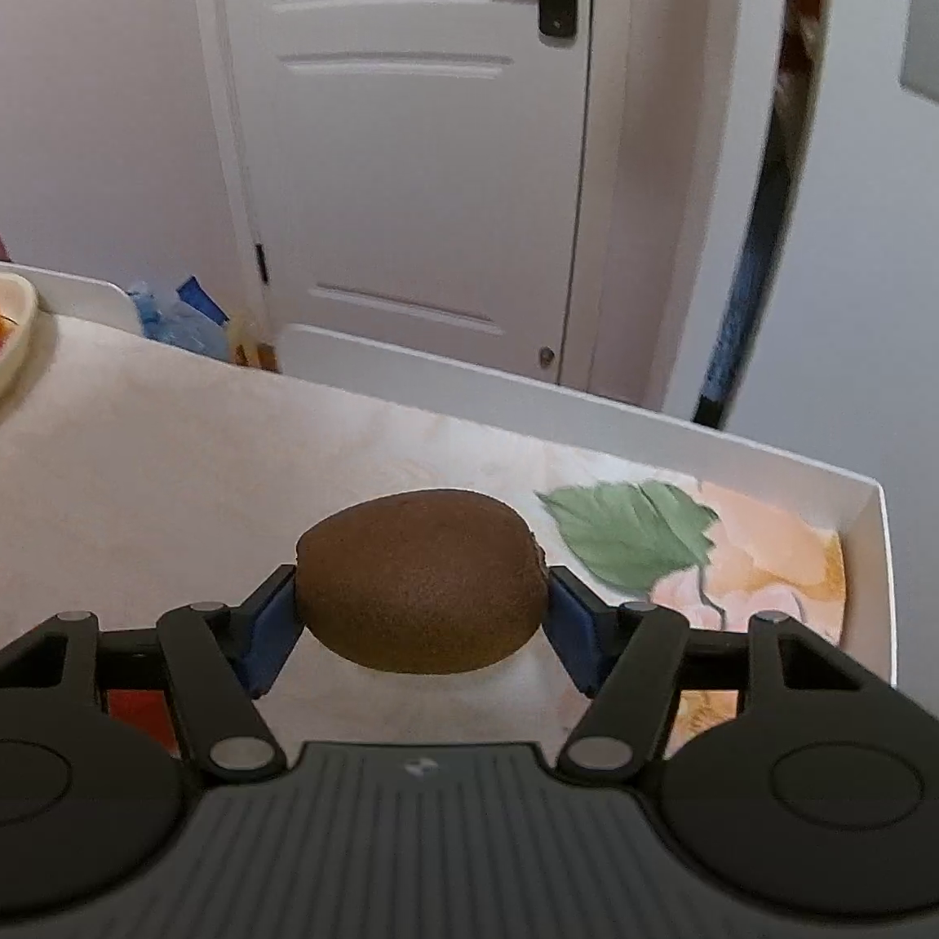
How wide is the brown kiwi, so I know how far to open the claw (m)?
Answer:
0.054 m
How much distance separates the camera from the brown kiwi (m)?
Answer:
0.116 m
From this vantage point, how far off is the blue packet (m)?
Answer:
1.006 m
